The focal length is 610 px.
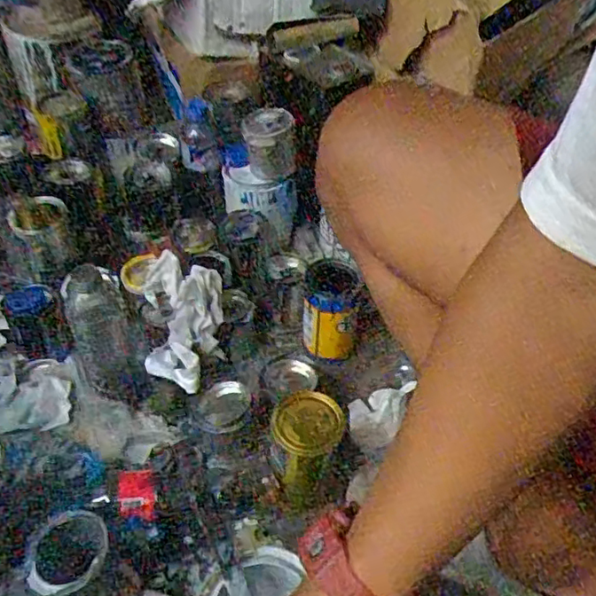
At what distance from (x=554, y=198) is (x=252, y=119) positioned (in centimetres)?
61.2

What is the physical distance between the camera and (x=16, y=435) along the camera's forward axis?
2.332 feet

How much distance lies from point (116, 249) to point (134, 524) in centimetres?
38.8

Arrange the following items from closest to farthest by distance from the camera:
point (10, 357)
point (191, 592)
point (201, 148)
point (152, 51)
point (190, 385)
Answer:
point (191, 592)
point (190, 385)
point (10, 357)
point (201, 148)
point (152, 51)

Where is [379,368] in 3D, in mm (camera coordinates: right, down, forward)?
(110, 96, 823)

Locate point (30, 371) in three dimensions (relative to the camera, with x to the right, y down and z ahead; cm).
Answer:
(-34.3, 9.4, 77.6)

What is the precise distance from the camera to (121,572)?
0.586 m

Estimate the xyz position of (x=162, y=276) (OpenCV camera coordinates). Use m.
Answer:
(-0.176, -0.028, 0.789)

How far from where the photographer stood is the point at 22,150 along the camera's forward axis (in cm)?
87.6

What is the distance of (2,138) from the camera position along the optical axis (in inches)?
34.81

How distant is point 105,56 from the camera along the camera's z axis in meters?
0.923

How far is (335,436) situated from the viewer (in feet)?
2.020

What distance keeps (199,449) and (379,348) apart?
267mm

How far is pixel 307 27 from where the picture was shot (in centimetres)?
88.1

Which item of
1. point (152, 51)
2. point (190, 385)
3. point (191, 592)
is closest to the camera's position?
point (191, 592)

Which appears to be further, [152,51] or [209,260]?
[152,51]

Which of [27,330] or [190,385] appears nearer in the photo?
[190,385]

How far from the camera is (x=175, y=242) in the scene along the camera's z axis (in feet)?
2.864

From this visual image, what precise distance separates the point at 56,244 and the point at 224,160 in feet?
0.866

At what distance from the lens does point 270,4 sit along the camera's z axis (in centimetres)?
100.6

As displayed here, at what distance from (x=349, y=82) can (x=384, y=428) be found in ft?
1.704

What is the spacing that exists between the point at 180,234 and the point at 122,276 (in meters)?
0.102
